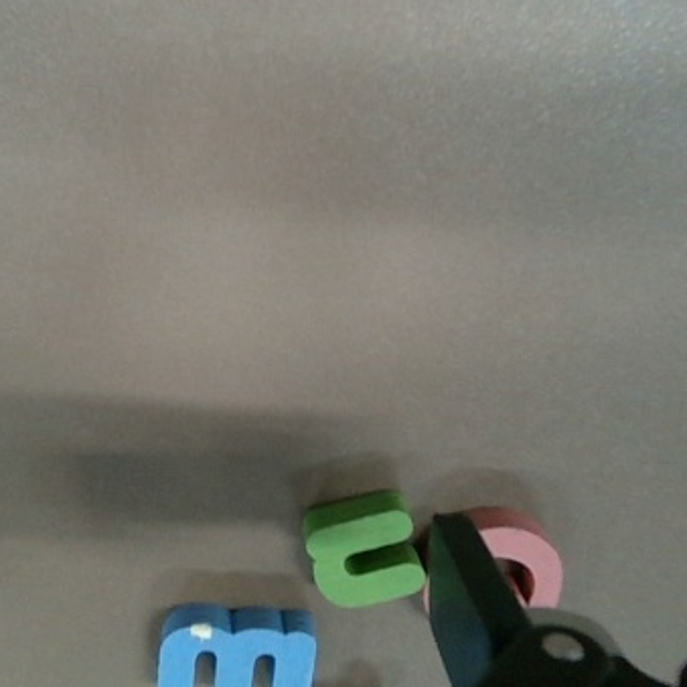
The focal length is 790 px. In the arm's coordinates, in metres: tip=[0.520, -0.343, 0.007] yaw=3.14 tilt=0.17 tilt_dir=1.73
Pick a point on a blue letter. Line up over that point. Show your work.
Blue letter: pixel (238, 637)
Where the gripper would land: (200, 516)
Offset right in the picture ≈ 0.008 m
Offset up in the picture ≈ -0.027 m
Picture right, in the arm's axes = (cos(yaw), sin(yaw)) = (cos(3.14), sin(3.14)) = (-1.000, 0.002)
Picture up, in the arm's axes = (-sin(yaw), cos(yaw)) = (-0.002, -1.000)
Move = offset right · picture right + offset up · picture up = 0.008 · (-1.000, 0.002) + (-0.027) · (-0.002, -1.000) = (-0.008, 0.027) m
Target = tip + move = (0.520, -0.343) + (-0.008, 0.027) = (0.512, -0.316) m
Distance to move = √((-0.008)² + 0.027²) = 0.028 m
Lined up to begin with (within 0.02 m)? 0.028 ≥ 0.02, so no
